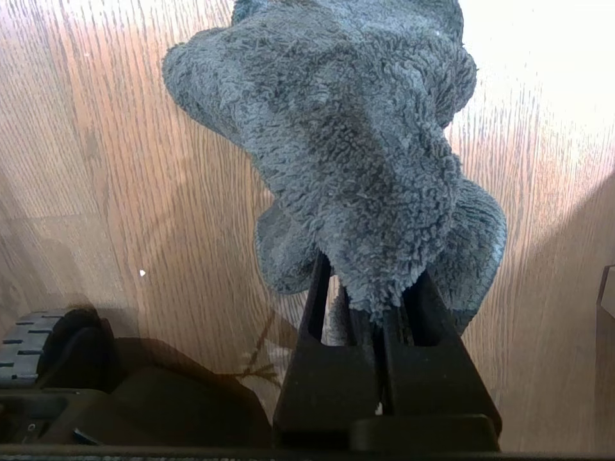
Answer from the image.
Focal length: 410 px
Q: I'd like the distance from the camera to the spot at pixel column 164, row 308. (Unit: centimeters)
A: It's roughly 52.9cm from the lens.
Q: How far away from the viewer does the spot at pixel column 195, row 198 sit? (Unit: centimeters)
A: 47.1cm from the camera.
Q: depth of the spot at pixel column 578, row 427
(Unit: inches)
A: Its depth is about 21.3in.
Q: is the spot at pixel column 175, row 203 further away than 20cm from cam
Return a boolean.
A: true
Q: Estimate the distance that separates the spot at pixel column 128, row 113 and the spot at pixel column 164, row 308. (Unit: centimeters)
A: I get 23.9cm.
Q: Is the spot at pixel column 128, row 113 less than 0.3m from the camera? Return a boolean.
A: false
